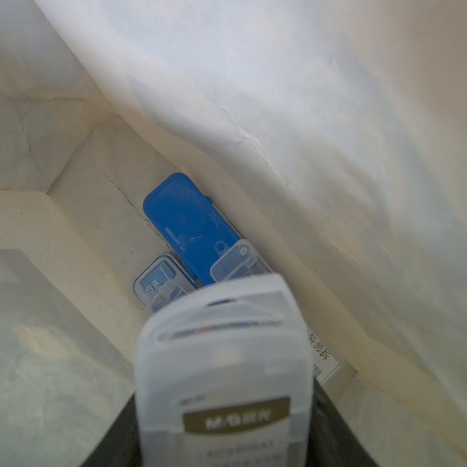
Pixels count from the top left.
**Could you tell me whether the blue case at (178, 208) would fit into a gap 9 centimeters wide? Reply YES or NO.**
YES

**What would a ruler say the blue case at (178, 208) is, lengthwise? Tell me briefly.**
Around 8.0 centimeters, longest side.

